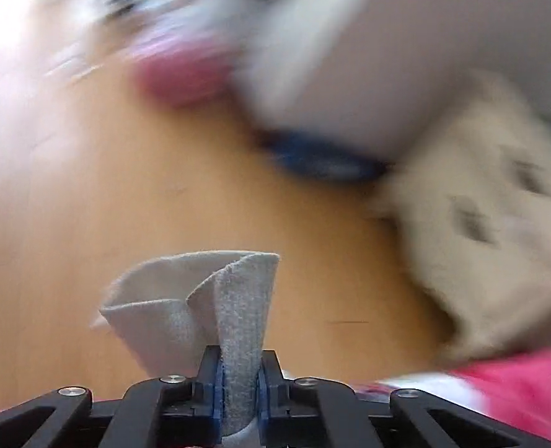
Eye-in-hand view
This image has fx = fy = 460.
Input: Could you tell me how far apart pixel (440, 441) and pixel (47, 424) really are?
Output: ~2.8 inches
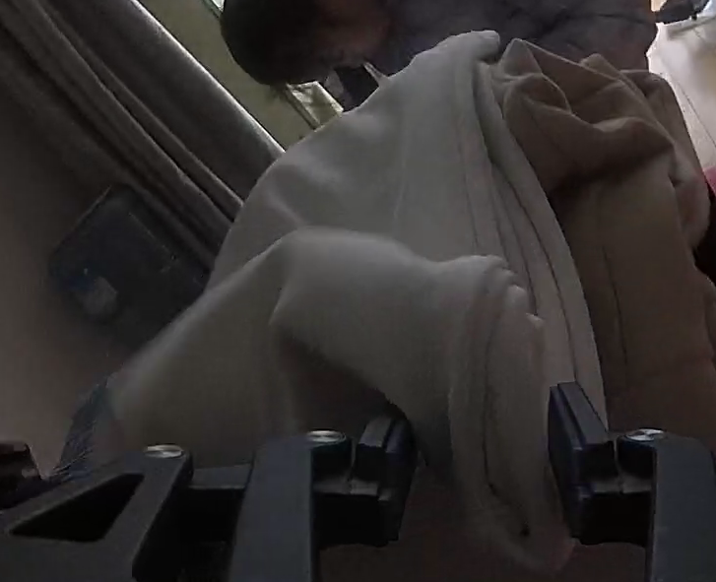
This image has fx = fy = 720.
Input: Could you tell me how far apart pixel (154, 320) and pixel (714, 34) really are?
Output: ~63.3 inches
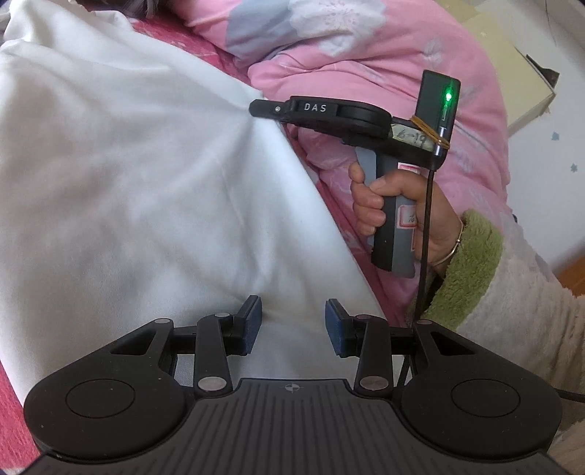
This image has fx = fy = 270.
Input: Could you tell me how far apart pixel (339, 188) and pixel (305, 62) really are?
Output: ~7.4 inches
